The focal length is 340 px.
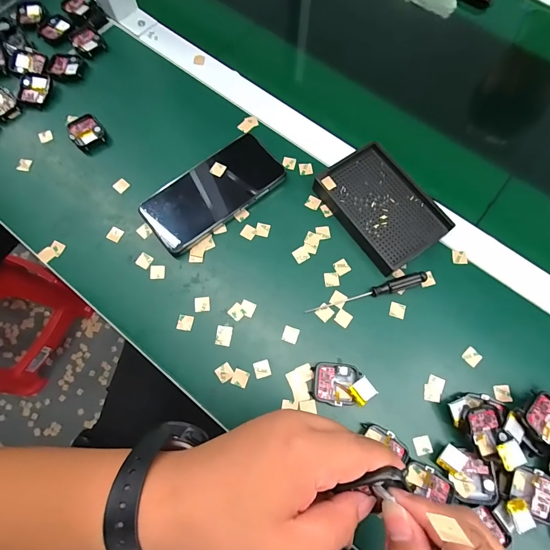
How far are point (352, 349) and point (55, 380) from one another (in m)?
1.04

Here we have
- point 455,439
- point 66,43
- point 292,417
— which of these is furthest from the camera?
point 66,43

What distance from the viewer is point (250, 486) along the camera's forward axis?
0.17m

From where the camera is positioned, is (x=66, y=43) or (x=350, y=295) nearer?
(x=350, y=295)

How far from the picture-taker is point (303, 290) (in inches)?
14.26

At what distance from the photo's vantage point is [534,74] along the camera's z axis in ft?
2.82

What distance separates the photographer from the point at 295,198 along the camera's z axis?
1.309ft

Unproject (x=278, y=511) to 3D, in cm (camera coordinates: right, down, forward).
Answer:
(0.2, 12.1, 17.2)

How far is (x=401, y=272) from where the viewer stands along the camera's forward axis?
368 millimetres

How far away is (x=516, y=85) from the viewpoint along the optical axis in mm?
890

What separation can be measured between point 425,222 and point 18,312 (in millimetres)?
1211

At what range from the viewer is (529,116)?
0.90 metres

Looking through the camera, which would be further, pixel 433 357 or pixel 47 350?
pixel 47 350

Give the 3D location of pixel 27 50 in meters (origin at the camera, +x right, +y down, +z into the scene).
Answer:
(-0.331, -0.300, 0.449)

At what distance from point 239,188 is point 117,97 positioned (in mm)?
220

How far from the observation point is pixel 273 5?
0.70 metres

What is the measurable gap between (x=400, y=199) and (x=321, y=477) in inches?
11.96

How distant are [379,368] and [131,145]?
0.40m

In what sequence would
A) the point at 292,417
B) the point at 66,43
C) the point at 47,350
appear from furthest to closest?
the point at 47,350, the point at 66,43, the point at 292,417

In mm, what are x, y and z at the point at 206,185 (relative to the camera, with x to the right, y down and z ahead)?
(-79, -104, 388)

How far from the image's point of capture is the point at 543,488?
29.0 centimetres

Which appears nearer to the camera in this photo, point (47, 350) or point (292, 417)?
point (292, 417)
